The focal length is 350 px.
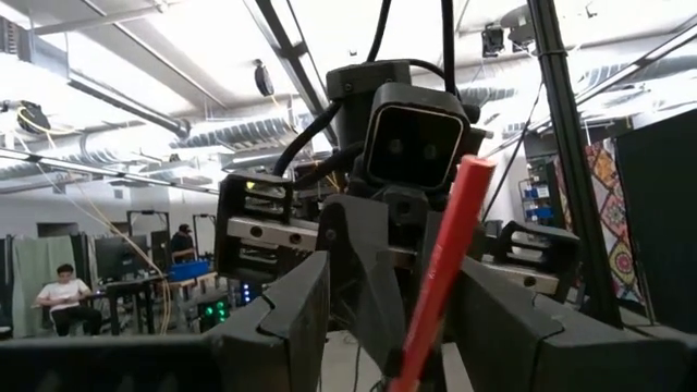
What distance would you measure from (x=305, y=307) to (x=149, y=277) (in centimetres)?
443.4

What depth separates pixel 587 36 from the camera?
3806 millimetres

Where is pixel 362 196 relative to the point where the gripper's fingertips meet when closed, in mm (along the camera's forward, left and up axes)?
(82, 4, 21)

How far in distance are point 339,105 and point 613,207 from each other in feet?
12.664

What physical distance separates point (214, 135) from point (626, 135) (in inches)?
173.30

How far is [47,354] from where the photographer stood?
3.5 cm

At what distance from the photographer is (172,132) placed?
4.400 meters

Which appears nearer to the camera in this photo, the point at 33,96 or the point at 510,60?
the point at 33,96

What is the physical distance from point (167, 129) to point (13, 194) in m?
2.138

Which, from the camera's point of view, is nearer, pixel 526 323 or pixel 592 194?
pixel 526 323

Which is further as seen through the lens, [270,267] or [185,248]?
[185,248]

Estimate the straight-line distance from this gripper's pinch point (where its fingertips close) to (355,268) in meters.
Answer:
0.039

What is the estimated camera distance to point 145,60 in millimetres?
3482

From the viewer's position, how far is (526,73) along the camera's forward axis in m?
4.121

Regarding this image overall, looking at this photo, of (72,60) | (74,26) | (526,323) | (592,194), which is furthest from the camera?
(72,60)

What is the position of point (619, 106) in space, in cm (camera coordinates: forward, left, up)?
(448.6, -344.5, 120.2)

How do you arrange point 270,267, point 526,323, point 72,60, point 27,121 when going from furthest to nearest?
point 27,121, point 72,60, point 270,267, point 526,323

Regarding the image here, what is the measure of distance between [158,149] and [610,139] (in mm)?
5043

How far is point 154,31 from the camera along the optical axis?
309.4 cm

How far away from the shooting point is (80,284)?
4.088 meters

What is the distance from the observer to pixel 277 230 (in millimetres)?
177

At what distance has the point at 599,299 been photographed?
0.596 meters

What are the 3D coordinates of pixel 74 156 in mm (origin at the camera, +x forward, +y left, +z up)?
(4284, 3401, 532)

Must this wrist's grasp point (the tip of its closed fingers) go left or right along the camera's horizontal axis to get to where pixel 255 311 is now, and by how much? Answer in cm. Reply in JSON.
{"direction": "left", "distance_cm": 2.8}

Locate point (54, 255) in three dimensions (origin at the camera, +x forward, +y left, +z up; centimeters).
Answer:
(426.6, 362.8, -68.3)

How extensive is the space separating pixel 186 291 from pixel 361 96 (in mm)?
4869

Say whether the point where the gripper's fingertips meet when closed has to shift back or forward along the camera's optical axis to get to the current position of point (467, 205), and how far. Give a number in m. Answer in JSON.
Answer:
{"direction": "back", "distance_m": 0.031}
